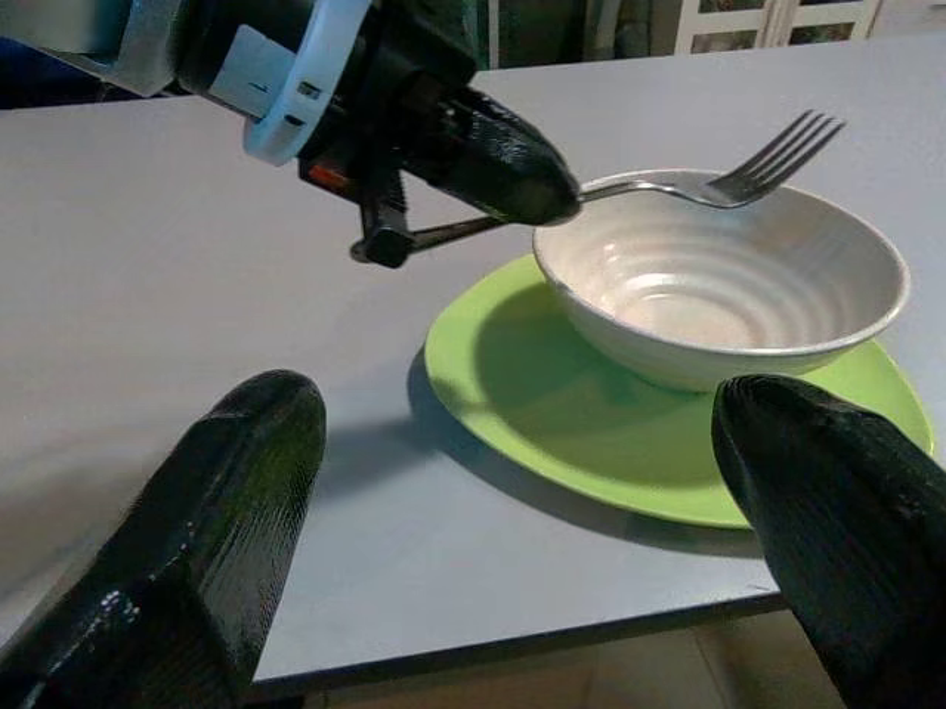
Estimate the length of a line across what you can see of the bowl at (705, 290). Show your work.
True size ≈ 13.1 cm
Edge pixels: (558, 296), (908, 282)
Size in pixels = √((908 - 558)² + (296 - 282)²) = 350 px
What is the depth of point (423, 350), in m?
0.29
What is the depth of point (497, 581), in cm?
20.4
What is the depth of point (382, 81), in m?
0.16
